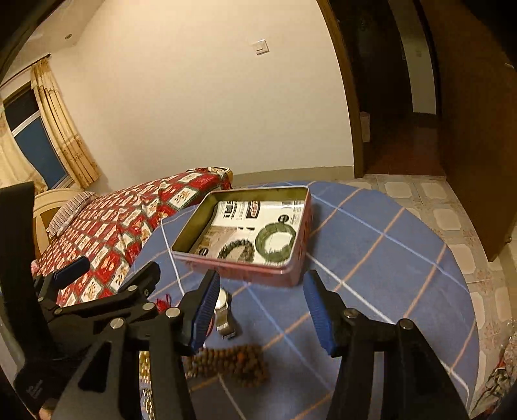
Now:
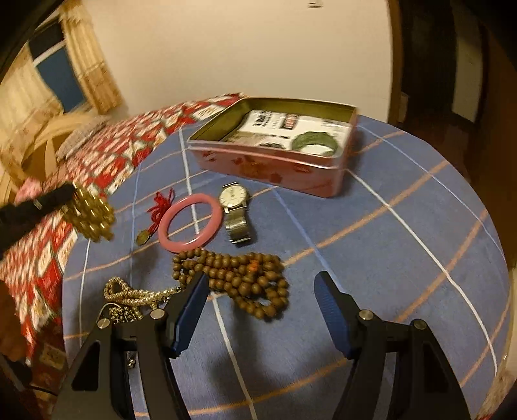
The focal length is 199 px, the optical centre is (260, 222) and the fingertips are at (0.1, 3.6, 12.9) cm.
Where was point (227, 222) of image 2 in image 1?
[217, 322]
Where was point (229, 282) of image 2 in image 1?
[226, 368]
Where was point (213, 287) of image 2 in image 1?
[217, 371]
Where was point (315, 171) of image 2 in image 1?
[275, 275]
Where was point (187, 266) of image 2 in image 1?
[195, 359]
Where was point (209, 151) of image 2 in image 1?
[191, 260]
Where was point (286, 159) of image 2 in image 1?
[252, 268]
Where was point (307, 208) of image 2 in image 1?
[275, 302]
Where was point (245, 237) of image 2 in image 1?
[232, 332]
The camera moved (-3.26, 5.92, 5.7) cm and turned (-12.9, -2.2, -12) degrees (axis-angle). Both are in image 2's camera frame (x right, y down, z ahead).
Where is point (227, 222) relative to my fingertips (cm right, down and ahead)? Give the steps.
Same point in image 1: (217, 322)
Lens distortion: too large to triangulate
Depth ≈ 17.0 cm
Right of the camera = (x − centre x) × depth / focal length = (227 − 260) × 17.0 / 199 = -2.8 cm
Down from the camera = (y − centre y) × depth / focal length = (222 − 222) × 17.0 / 199 = 0.0 cm
Offset = (right, down, depth) − fingertips = (-2.8, 0.0, 17.0) − (0.1, 3.6, 12.9) = (-2.9, -3.6, 4.1) cm
Between the fingers? no
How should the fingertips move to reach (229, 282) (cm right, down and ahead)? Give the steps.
Same point in image 1: (226, 368)
Lens distortion: too large to triangulate
Depth ≈ 13.9 cm
Right of the camera ≈ -2.3 cm
Down from the camera ≈ 4.4 cm
Offset = (right, down, depth) − fingertips = (-2.3, 4.4, 13.9) − (0.1, 3.6, 12.9) = (-2.4, 0.8, 1.0) cm
Between the fingers? maybe
